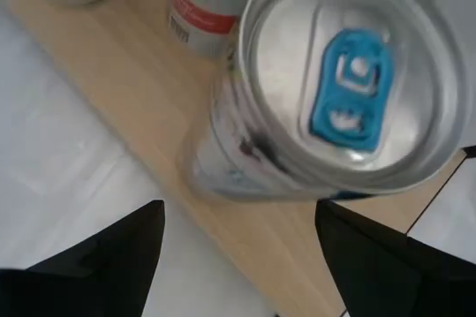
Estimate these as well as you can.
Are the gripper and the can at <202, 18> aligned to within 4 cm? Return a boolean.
False
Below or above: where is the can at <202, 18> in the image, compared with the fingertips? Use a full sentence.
The can at <202, 18> appears above the fingertips in the image.
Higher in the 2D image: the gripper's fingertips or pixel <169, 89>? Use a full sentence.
Pixel <169, 89> is higher in the 2D image.
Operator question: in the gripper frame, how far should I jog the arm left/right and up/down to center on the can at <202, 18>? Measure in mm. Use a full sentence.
To line the gripper up with the can at <202, 18> in its own frame, it should move 16 mm to the left and 77 mm up.
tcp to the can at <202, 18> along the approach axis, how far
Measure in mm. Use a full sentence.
The can at <202, 18> lies ahead of the gripper tips, along the gripper axis, by 85 mm.
